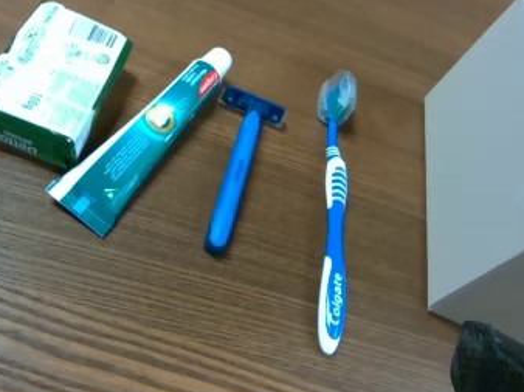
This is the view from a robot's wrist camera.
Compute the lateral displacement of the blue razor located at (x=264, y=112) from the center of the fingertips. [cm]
3.0 centimeters to the right

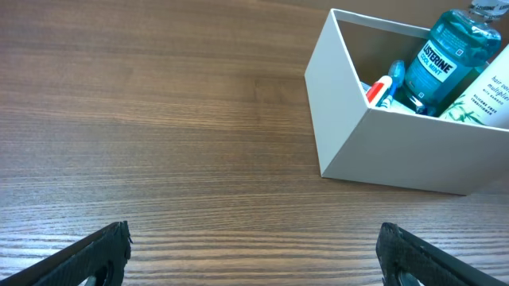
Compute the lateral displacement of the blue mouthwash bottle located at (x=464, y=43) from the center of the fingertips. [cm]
22.9 centimeters to the right

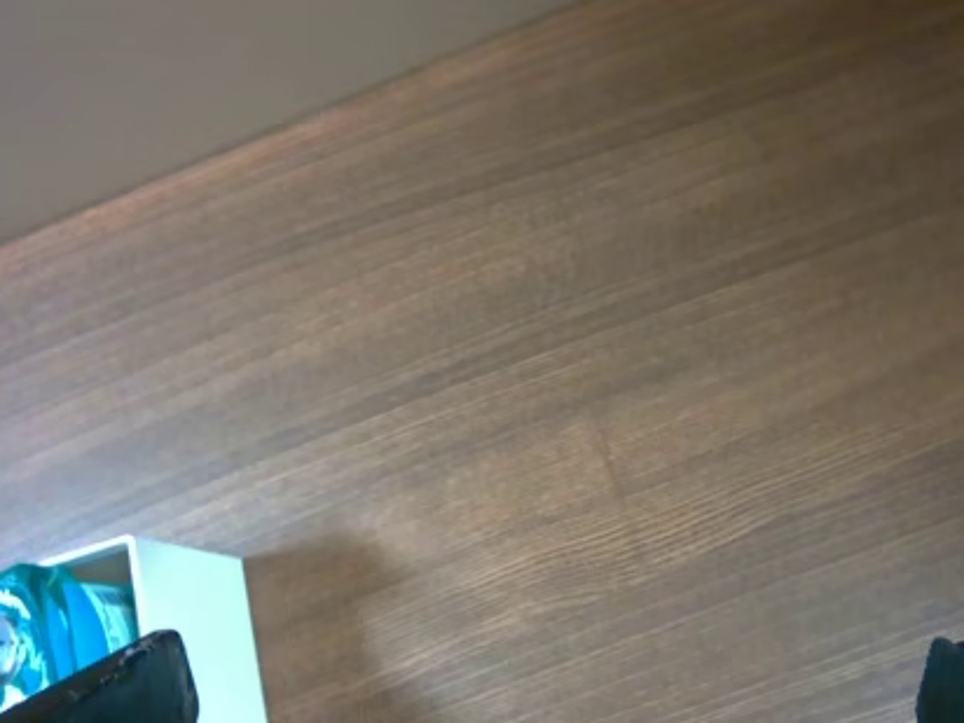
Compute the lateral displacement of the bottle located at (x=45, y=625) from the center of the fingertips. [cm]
22.0 centimeters to the left

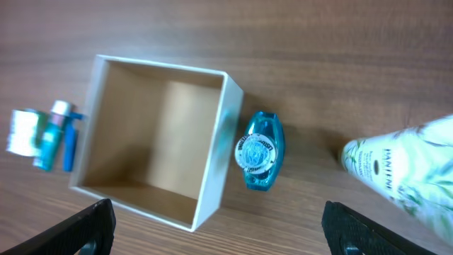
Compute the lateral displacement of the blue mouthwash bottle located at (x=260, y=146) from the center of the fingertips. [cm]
2.7 centimeters to the right

